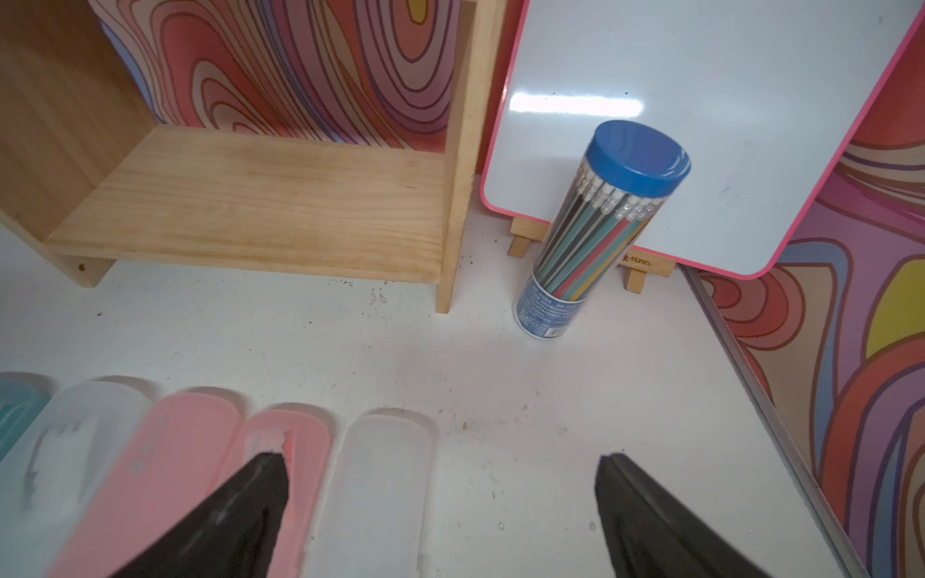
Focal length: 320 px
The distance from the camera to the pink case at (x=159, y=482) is 25.0cm.
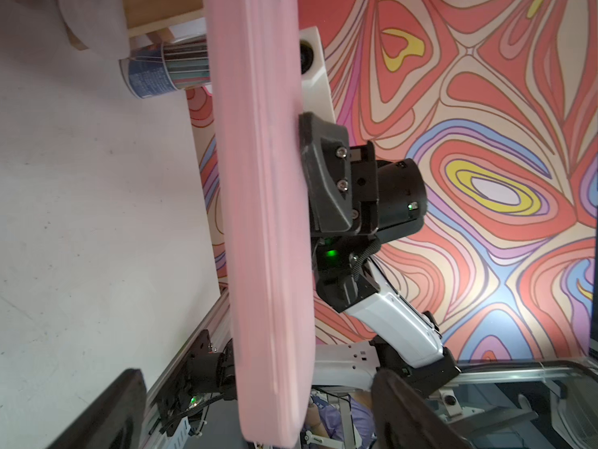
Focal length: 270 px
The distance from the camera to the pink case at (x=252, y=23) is 8.5cm.
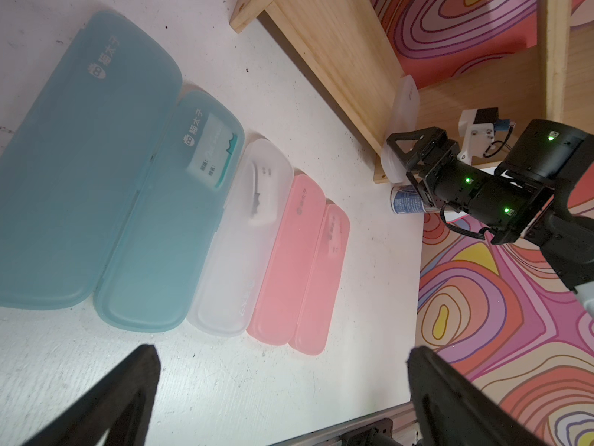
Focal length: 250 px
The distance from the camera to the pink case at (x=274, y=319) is 31.5cm.
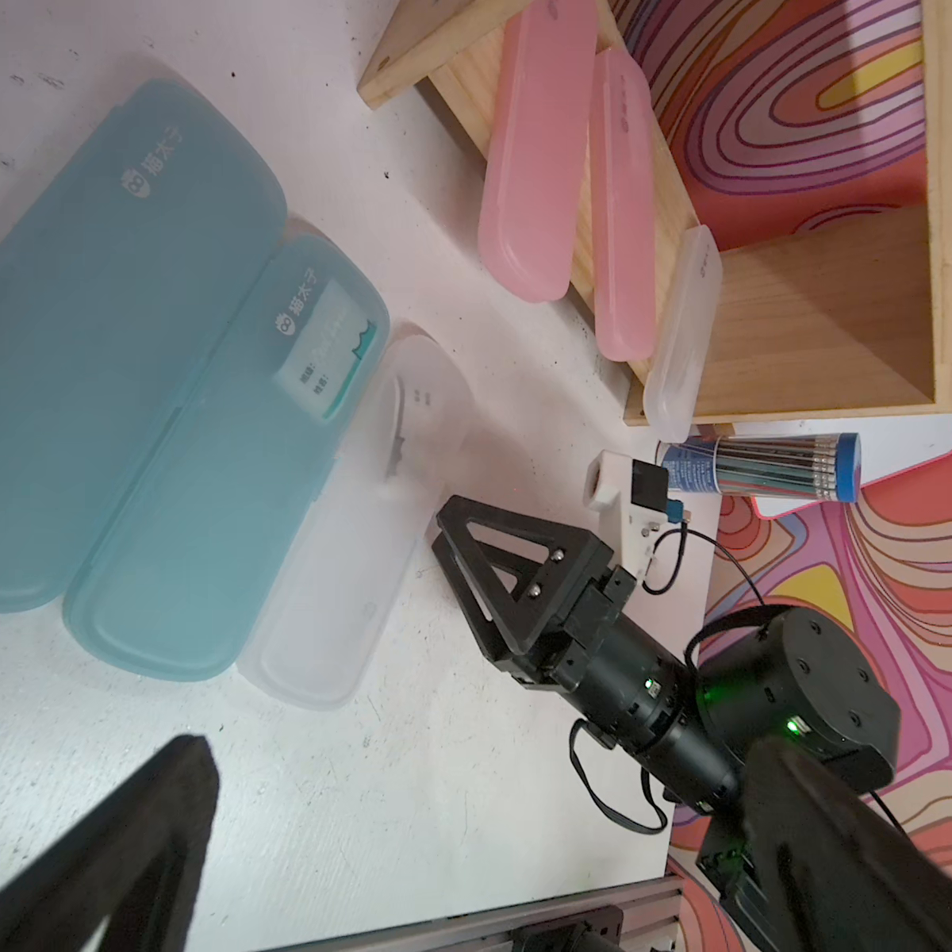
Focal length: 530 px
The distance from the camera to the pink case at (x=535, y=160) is 32.3cm.
